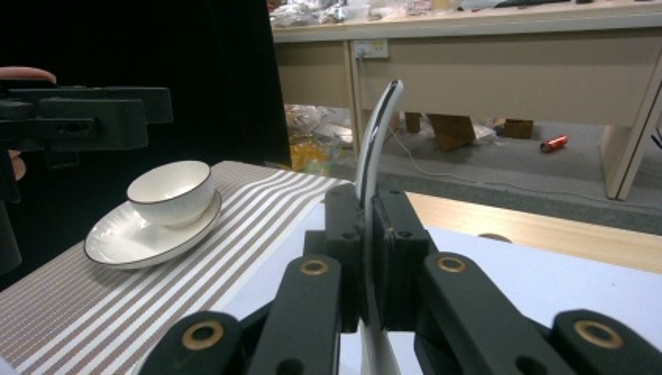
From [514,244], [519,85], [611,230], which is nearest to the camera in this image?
[514,244]

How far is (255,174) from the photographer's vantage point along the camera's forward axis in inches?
25.48

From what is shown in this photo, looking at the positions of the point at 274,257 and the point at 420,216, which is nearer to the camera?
the point at 274,257

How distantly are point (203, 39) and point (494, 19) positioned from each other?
42.62 inches

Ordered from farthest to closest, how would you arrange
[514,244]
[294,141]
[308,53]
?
[294,141] → [308,53] → [514,244]

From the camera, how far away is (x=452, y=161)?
189.7 cm

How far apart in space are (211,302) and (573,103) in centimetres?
154.2

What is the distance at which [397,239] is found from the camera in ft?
0.244

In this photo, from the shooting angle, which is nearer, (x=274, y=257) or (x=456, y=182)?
(x=274, y=257)

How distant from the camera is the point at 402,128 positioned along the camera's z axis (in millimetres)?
2300

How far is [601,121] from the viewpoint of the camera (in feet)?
4.387

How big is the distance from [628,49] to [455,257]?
5.154 feet

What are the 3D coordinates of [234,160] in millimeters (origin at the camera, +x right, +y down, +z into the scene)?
(-393, -114, 1392)

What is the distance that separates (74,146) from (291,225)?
32.6 centimetres

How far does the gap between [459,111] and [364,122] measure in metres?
0.508

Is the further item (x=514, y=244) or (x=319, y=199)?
(x=319, y=199)

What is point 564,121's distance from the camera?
139.9 centimetres

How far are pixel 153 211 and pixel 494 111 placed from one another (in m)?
1.486

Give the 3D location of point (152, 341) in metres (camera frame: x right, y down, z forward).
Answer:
(-0.179, 0.154, 0.338)

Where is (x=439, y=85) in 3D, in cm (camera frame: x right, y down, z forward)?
(49.8, -47.2, 155.7)

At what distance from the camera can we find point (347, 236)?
80 mm

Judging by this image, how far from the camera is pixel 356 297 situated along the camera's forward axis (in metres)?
0.081

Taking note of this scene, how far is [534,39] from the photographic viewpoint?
1.284m
